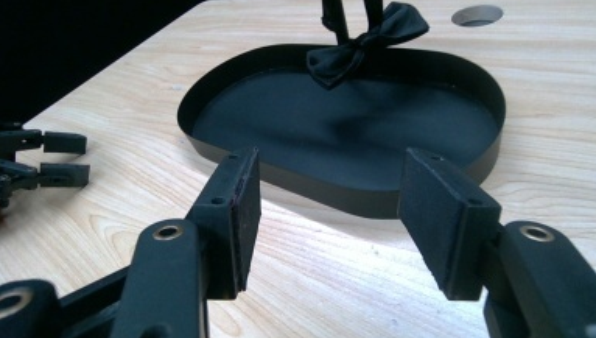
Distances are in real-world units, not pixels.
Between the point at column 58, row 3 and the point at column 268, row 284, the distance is 110.2 centimeters.
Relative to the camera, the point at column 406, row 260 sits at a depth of 19.5 centimeters.
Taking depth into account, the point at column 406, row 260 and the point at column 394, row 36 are 16.8 centimeters apart.
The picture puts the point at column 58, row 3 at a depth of 93.1 centimeters.
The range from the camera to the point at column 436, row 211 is 8.2 centimeters.
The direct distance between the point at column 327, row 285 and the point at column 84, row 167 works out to 27.6 centimeters.
